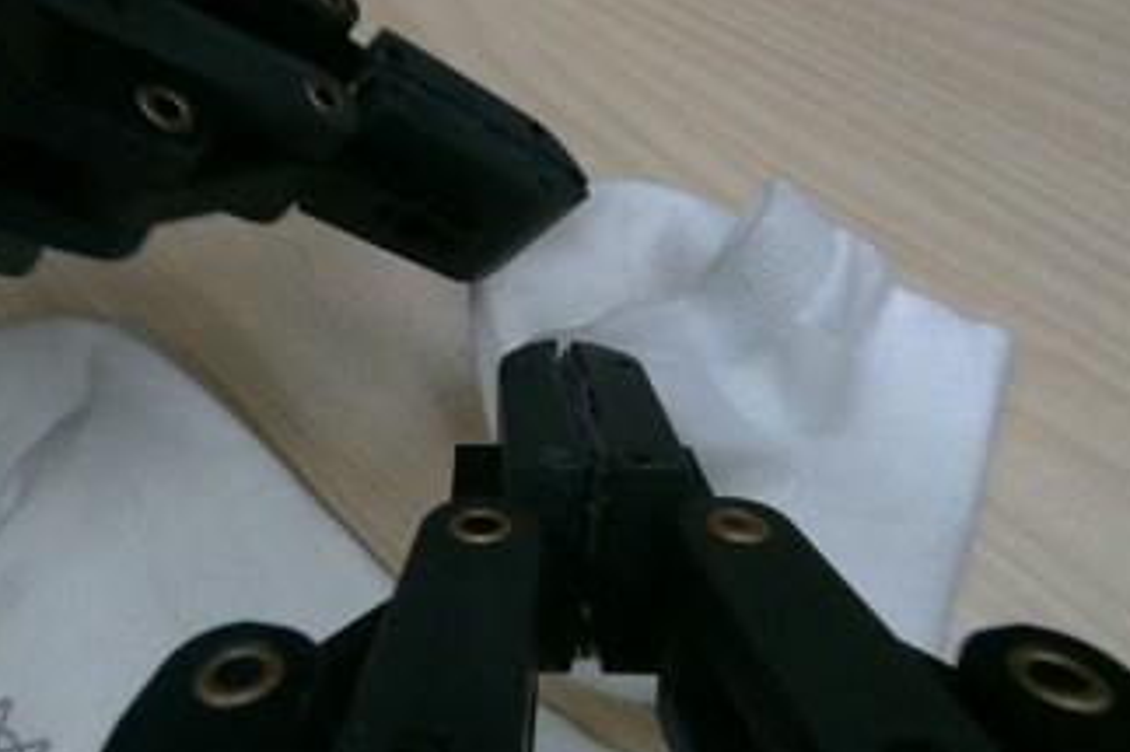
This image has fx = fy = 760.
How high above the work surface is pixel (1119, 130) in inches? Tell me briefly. Measured up from the work surface, pixel (1119, 130) is at 0.0 in.
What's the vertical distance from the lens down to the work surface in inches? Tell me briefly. The camera is 5.5 in above the work surface.
